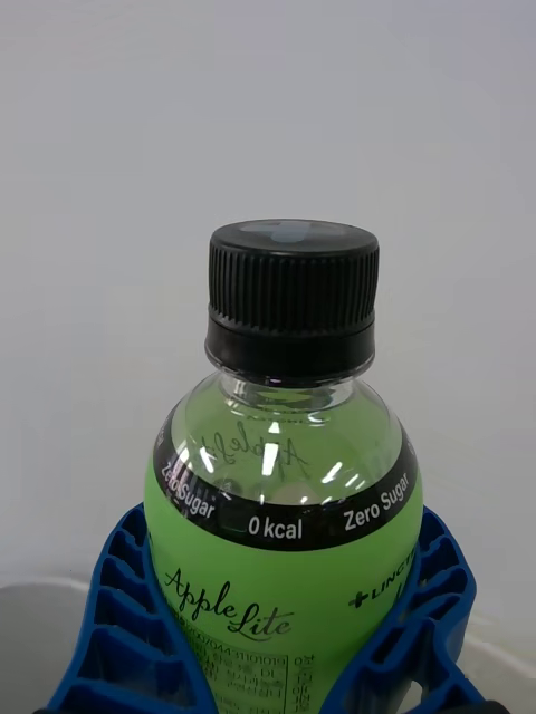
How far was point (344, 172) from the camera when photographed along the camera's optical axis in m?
0.209

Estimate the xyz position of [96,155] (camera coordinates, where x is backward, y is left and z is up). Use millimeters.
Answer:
(-235, 92, 110)

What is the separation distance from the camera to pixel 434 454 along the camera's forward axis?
0.222 m

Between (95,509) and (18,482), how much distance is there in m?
0.065

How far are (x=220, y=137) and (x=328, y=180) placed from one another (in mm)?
59

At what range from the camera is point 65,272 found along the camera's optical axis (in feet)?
0.843

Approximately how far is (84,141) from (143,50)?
55 millimetres

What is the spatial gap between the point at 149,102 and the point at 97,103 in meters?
0.030

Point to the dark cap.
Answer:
(293,279)

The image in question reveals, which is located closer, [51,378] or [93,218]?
[93,218]

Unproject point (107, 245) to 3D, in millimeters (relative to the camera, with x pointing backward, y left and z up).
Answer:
(-245, 89, 63)

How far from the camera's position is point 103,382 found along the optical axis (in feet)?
0.877

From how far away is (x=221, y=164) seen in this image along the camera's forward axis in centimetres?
22.0

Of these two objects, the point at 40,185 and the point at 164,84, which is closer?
the point at 164,84

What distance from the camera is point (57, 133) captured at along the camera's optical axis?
0.238 metres

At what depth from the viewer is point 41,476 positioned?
301 millimetres

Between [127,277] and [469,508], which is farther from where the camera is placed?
[127,277]

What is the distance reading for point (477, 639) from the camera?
0.229m
